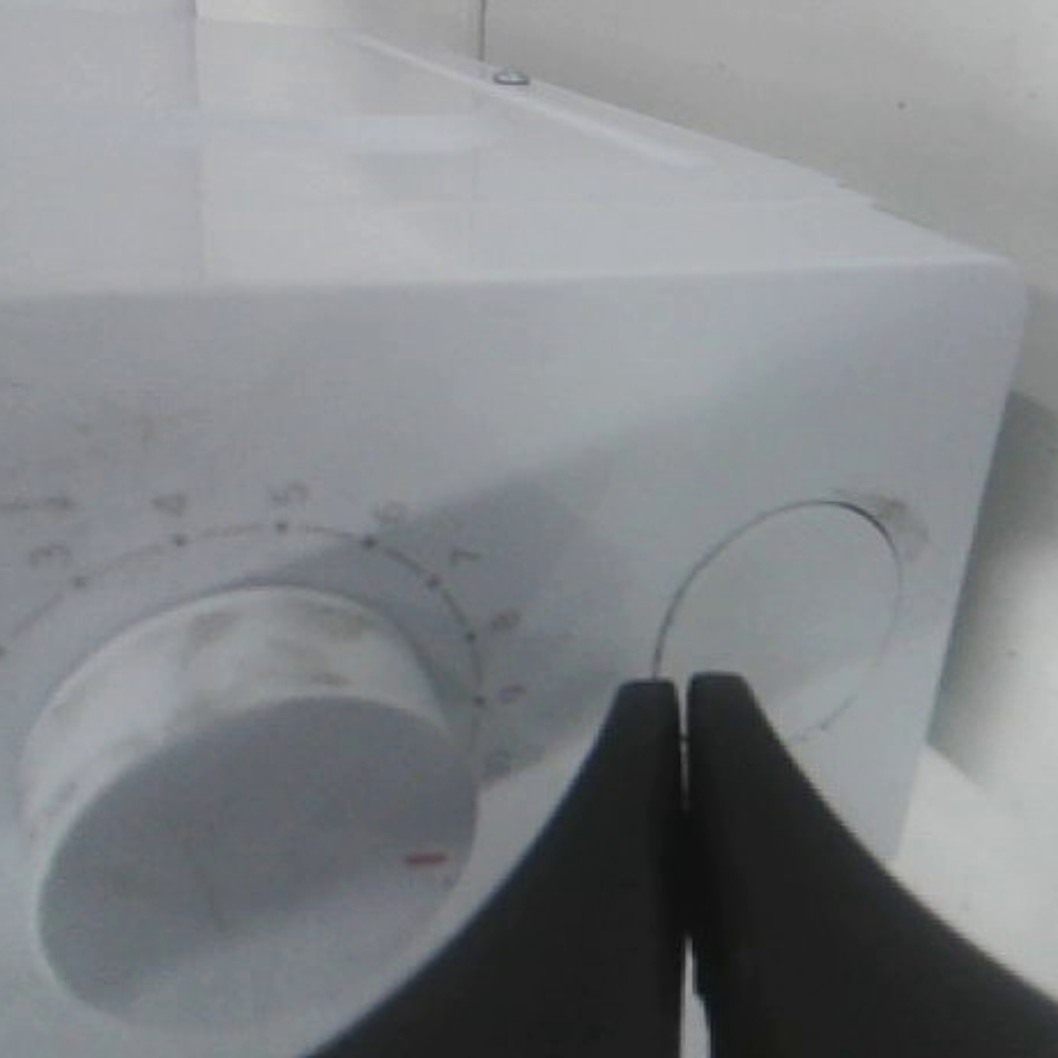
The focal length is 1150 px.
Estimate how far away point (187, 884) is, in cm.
9.5
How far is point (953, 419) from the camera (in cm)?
13.9
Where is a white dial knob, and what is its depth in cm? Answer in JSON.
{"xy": [244, 808], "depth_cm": 9.5}
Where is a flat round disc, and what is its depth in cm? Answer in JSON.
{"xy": [783, 622], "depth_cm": 13.7}
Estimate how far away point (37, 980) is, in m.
0.11
